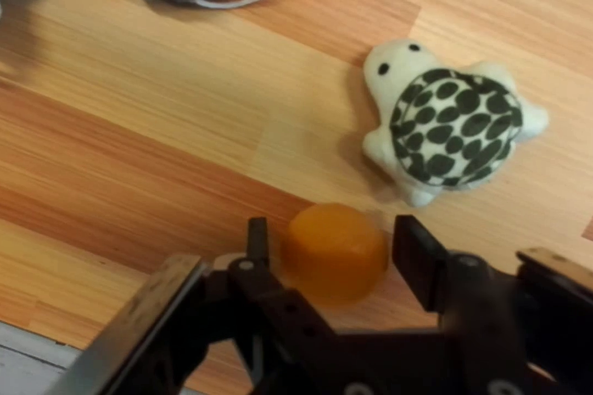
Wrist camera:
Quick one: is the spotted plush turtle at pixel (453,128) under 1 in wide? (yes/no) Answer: No
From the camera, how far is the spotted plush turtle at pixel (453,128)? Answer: 14.7 cm
